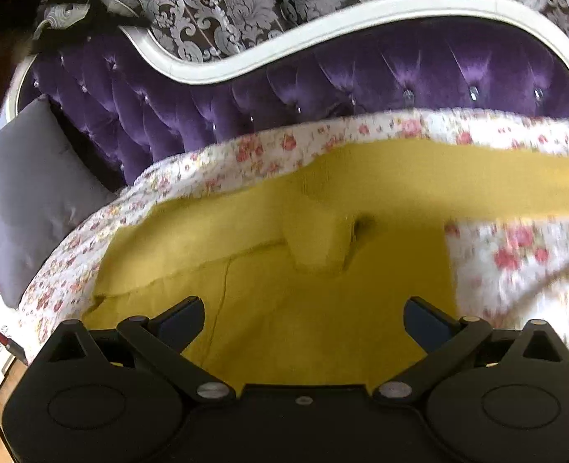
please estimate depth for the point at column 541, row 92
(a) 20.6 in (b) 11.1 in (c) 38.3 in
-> b
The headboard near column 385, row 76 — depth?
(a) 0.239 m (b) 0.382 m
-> b
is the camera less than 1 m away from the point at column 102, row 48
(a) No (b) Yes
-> b
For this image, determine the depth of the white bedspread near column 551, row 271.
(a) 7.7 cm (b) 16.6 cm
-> b
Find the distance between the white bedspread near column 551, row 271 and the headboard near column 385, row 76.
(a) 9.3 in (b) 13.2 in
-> b
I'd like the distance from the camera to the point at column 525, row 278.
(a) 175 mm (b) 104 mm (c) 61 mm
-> a
